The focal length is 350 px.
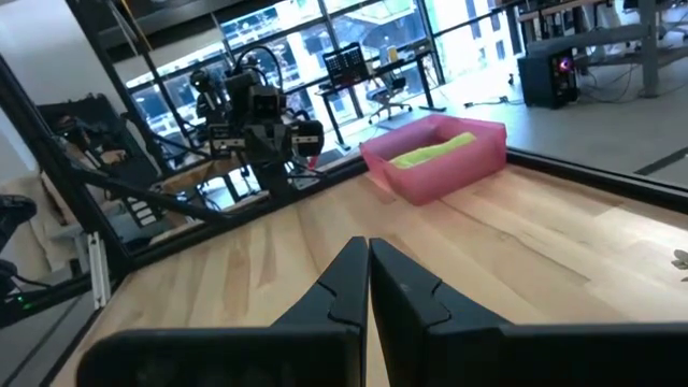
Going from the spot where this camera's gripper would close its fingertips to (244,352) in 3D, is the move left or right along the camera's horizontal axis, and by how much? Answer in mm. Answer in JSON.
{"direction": "left", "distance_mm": 20}

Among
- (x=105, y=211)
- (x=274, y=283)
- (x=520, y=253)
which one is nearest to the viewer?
(x=520, y=253)

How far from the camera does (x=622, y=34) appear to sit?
105.22 inches

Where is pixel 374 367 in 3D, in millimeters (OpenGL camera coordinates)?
(29, -150, -302)

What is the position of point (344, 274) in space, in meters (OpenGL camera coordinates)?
(0.001, -0.018, -0.078)

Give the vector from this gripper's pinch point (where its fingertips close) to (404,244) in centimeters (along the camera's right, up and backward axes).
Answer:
(7.4, -4.8, -35.5)

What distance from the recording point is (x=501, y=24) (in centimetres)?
418.3

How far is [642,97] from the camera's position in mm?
2650

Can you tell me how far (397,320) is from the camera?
0.077 meters

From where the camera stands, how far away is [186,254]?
727 mm

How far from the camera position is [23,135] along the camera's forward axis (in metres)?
0.600

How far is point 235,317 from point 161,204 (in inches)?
14.75

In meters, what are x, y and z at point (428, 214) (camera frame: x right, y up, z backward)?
(0.129, -0.029, -0.515)

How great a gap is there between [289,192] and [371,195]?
0.202 m

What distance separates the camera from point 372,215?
58.4 cm

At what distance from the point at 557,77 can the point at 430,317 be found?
11.926 ft

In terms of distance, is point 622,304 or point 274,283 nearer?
point 622,304

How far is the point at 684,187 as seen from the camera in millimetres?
358

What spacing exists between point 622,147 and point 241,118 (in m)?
2.389

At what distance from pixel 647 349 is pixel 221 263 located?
0.646 metres

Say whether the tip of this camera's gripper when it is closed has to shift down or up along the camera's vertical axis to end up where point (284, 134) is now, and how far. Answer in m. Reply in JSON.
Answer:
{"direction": "up", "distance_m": 0.119}

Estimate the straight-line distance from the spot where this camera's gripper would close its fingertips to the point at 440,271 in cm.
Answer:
30.3

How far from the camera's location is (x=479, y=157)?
1.771 feet

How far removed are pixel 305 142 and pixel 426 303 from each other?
552mm

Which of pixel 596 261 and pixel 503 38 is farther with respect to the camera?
pixel 503 38

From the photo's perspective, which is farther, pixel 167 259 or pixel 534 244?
pixel 167 259

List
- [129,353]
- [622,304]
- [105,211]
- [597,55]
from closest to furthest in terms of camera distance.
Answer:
[129,353], [622,304], [105,211], [597,55]
